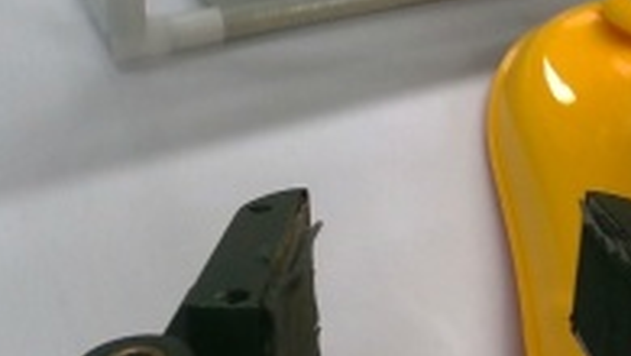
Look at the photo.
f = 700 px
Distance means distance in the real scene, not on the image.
I'm wondering how far the spot at pixel (412, 315) is from the spot at pixel (461, 156).
Answer: Approx. 6.3 cm
Judging from the image, how far is the spot at pixel (153, 305) from the spot at pixel (17, 37)?
Answer: Approx. 10.6 cm
How much distance separates the camera from the spot at pixel (205, 328)?
Answer: Approx. 7.9 cm
What is the distance between the camera and the spot at pixel (153, 305)?
Answer: Approx. 17.9 cm
The spot at pixel (461, 156) is how far from the camera?
Answer: Approx. 22.6 cm
From the camera, how far is the spot at pixel (412, 315)?
Answer: Approx. 18.5 cm
How far apart are the spot at pixel (205, 328) and the spot at pixel (538, 111) in real space, point to point?
Answer: Approx. 15.8 cm
